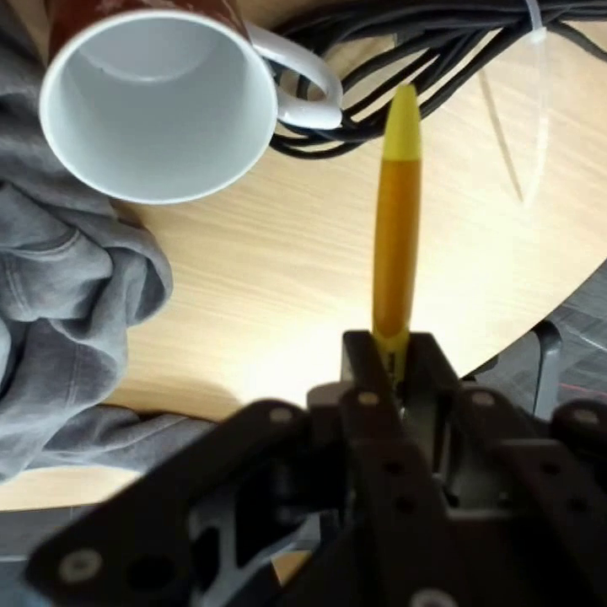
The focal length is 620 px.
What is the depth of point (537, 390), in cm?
117.8
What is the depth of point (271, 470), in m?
0.114
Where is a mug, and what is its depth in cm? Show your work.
Position in the image: (161, 126)
Opposite edges: (39, 102), (341, 102)
Apparent span = 341 - 39 = 302 px
Physical span: about 13.1 cm
Depth = focal length * physical span / apparent span = 620 * 13.1 / 302 = 26.9 cm
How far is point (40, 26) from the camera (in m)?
0.298
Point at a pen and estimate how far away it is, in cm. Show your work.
Position in the image: (395, 227)
Opposite edges: (375, 233), (418, 235)
Apparent span = sqrt((418 - 375)^2 + (235 - 233)^2) = 43 px
Physical span: about 1.1 cm
Depth = focal length * physical span / apparent span = 620 * 1.1 / 43 = 15.9 cm
